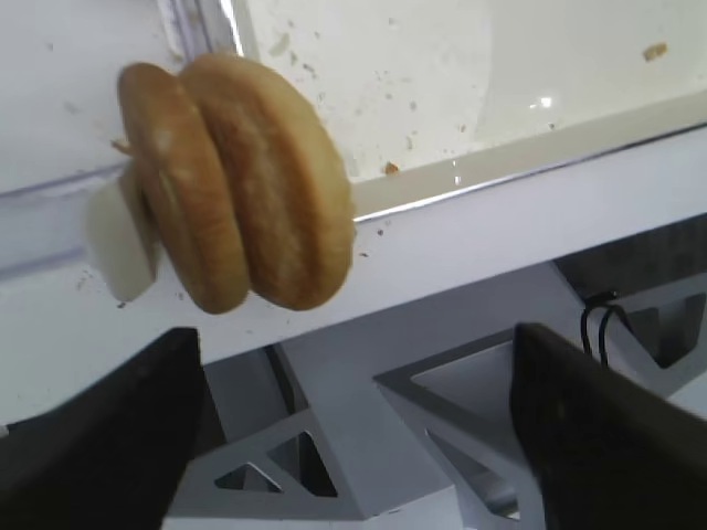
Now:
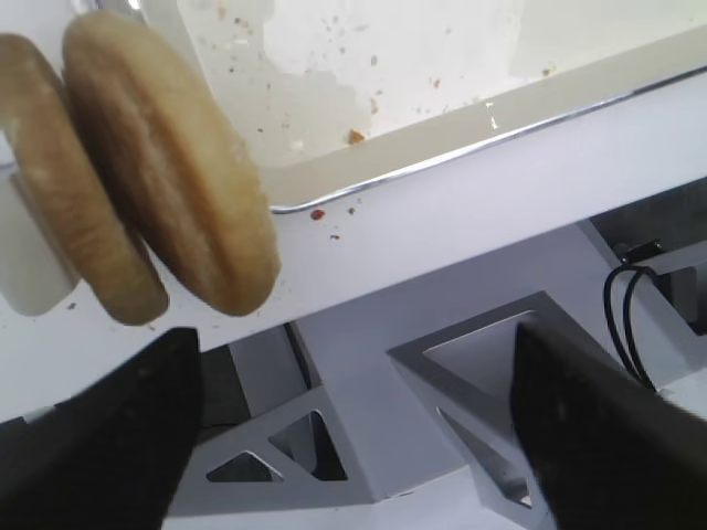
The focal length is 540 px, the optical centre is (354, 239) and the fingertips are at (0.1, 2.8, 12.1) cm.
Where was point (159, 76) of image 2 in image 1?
[287, 106]
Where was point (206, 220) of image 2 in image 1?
[305, 221]
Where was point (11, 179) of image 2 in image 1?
[119, 182]
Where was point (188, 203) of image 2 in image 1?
[290, 207]
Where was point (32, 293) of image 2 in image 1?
[126, 281]
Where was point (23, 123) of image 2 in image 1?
[174, 133]
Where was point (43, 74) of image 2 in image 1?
[191, 98]
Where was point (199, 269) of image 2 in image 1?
[280, 266]
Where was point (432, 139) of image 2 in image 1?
[459, 174]
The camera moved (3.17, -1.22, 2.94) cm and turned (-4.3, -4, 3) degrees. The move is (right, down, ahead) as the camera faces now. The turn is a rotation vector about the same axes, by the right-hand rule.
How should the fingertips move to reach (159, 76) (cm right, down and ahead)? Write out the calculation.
In image 1: (287, 106)
Lens distortion: small
Corrected for the turn = (287, 106) rotated by (4.3, 4, -3) degrees = (316, 66)
Parallax in x = 316 - 159 = 157 px
Pixels from centre = 316 - 354 = -38 px
Depth = (focal length × move right - pixels from centre × move ahead) / parallax = (540 × 3.17 - (-38) × 2.94) / 157 = (1711.8 - (-111.72)) / 157 = 1823.52 / 157 = 11.6 cm
Right of the camera = (x - centre x) × depth / focal length = (159 - 354) × 11.6 / 540 = -4.2 cm
Down from the camera = (y - centre y) × depth / focal length = (76 - 239) × 11.6 / 540 = -3.5 cm
Offset = (right, down, depth) - fingertips = (-4.2, -3.5, 11.6) - (0.1, 2.8, 12.1) = (-4.3, -6.3, -0.5) cm
Would the fingertips close on that exact spot? no
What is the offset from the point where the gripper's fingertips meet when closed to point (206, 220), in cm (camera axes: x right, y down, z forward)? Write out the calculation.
In image 1: (305, 221)
Lens distortion: small
Corrected for the turn = (305, 221) rotated by (4.3, 4, -3) degrees = (341, 182)
Parallax in x = 341 - 206 = 135 px
Pixels from centre = 341 - 354 = -13 px
Depth = (focal length × move right - pixels from centre × move ahead) / parallax = (540 × 3.17 - (-13) × 2.94) / 135 = (1711.8 - (-38.22)) / 135 = 1750.02 / 135 = 13.0 cm
Right of the camera = (x - centre x) × depth / focal length = (206 - 354) × 13.0 / 540 = -3.6 cm
Down from the camera = (y - centre y) × depth / focal length = (220 - 239) × 13.0 / 540 = -0.5 cm
Offset = (right, down, depth) - fingertips = (-3.6, -0.5, 13.0) - (0.1, 2.8, 12.1) = (-3.7, -3.3, 0.9) cm
Would the fingertips close on that exact spot? no
